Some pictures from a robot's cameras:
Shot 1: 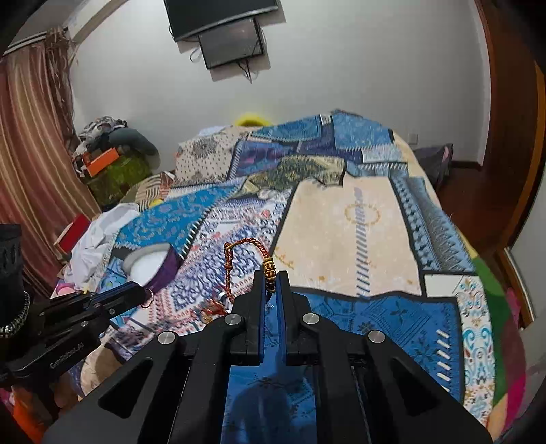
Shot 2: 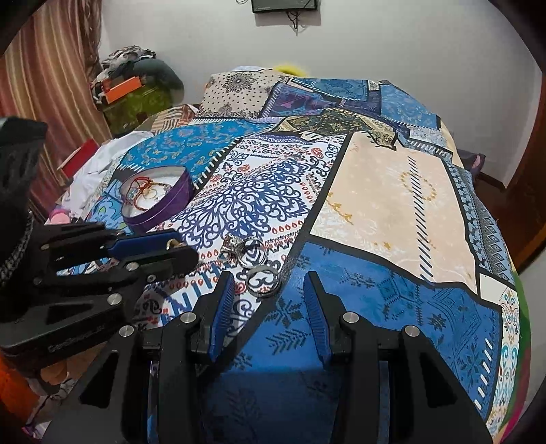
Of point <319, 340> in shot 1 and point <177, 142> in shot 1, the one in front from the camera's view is point <319, 340> in shot 1.
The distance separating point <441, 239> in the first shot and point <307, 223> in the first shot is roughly 7in.
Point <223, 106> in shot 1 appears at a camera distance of 52in.
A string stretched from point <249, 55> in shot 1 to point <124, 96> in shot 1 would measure 45in.
